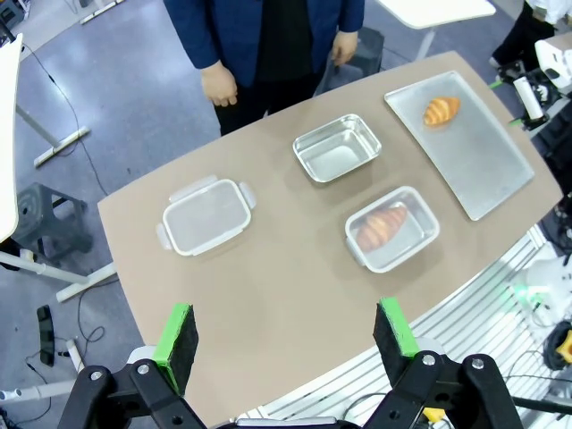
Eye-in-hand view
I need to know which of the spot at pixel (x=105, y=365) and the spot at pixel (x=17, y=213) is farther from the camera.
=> The spot at pixel (x=105, y=365).
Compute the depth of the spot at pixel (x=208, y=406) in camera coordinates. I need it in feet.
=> 1.9 feet.
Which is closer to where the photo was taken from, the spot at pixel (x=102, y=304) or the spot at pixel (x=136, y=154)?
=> The spot at pixel (x=102, y=304).
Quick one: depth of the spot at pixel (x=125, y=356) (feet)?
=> 4.7 feet.
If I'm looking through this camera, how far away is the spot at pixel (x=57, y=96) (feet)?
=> 6.4 feet.
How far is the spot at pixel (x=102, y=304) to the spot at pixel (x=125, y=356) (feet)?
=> 1.0 feet.
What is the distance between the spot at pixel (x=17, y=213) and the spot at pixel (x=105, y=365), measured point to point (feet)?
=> 3.4 feet.
